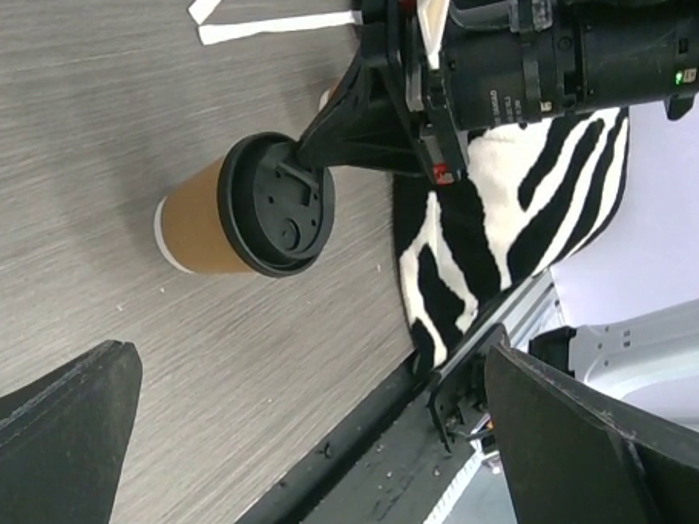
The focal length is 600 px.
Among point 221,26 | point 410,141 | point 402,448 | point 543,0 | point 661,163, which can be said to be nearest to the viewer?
point 543,0

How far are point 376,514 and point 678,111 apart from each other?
0.41 meters

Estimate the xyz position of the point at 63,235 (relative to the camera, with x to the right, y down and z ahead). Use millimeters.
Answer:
(-174, -16, 358)

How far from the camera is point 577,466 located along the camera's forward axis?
98 millimetres

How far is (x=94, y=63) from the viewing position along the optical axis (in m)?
0.39

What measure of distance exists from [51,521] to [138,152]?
34.7 cm

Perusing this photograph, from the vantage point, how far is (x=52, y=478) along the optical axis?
97mm

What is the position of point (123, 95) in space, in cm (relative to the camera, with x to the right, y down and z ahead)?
(-15.4, -11.3, 40.6)

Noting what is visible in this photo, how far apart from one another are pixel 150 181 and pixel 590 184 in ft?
1.58

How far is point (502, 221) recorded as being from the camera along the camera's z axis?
615 mm

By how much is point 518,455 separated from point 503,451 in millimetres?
11

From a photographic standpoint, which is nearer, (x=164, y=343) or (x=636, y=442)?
(x=636, y=442)

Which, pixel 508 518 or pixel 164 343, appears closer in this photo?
pixel 164 343

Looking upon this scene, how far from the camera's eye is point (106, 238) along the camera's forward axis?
38.0 centimetres

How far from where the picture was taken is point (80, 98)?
1.251 ft

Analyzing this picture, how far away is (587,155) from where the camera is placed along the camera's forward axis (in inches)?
25.95

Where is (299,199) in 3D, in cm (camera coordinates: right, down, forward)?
(-3.1, -3.8, 37.1)

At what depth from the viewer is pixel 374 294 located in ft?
1.94

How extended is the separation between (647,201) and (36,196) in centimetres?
76.3

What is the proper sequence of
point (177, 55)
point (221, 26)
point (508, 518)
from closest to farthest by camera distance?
point (177, 55), point (221, 26), point (508, 518)

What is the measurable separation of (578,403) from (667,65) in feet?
0.70

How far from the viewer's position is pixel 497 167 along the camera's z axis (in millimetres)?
603

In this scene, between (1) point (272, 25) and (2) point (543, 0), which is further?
(1) point (272, 25)
